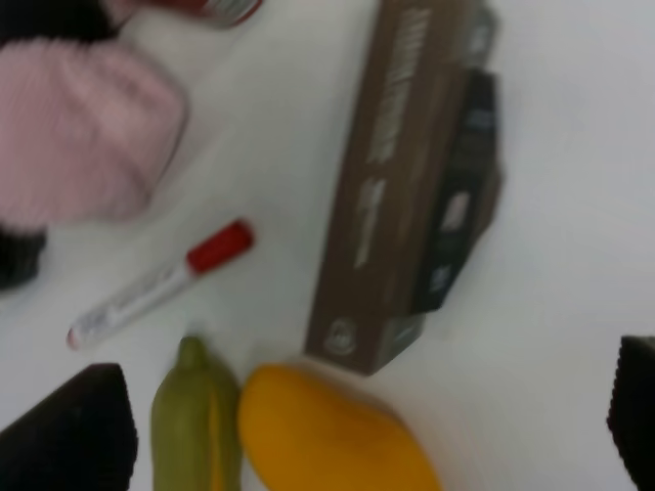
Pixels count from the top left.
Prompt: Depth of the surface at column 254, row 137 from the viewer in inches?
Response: 13.2 inches

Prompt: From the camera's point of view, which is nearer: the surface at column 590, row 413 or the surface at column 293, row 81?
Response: the surface at column 590, row 413

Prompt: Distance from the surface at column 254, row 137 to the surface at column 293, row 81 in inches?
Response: 1.5 inches

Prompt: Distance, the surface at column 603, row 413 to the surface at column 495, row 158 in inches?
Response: 4.9 inches

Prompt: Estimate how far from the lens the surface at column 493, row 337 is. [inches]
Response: 11.6 inches

